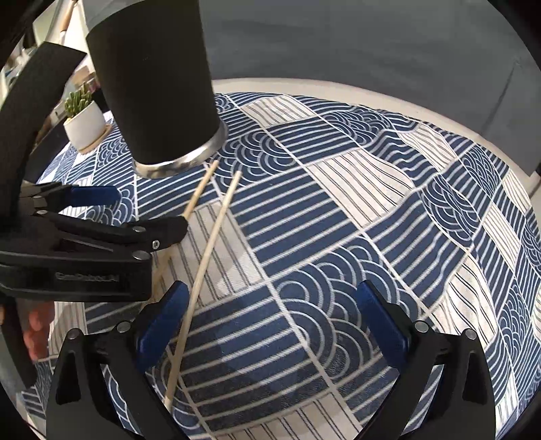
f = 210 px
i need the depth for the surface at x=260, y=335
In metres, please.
It's roughly 0.104 m from the lens.
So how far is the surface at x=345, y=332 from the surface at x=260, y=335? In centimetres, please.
I get 4.8 cm.
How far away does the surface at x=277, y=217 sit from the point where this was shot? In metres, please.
Around 0.147 m.
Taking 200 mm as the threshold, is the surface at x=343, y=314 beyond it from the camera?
No.
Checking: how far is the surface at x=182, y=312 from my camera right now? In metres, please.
About 0.095 m from the camera.
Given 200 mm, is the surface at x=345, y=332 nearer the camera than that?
Yes.
